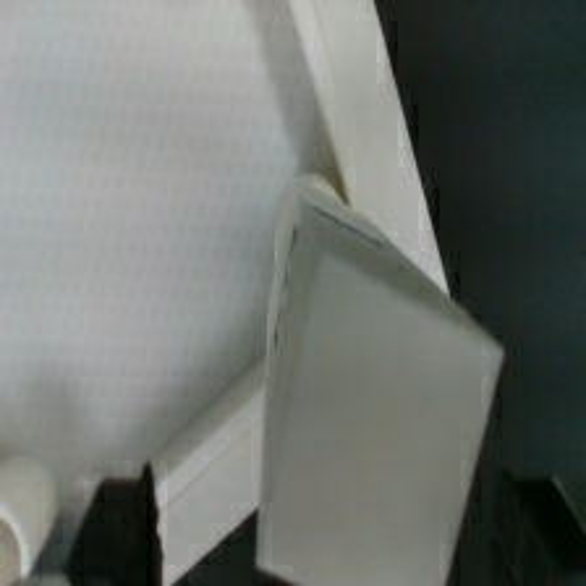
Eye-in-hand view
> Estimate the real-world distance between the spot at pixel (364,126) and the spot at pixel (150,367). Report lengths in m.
0.121 m
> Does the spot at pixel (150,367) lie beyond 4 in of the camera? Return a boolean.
true
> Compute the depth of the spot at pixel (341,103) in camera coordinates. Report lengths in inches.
6.5 in
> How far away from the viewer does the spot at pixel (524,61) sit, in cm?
19.0 cm
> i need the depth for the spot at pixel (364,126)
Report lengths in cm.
16.6 cm
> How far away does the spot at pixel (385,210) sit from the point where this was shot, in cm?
17.1 cm
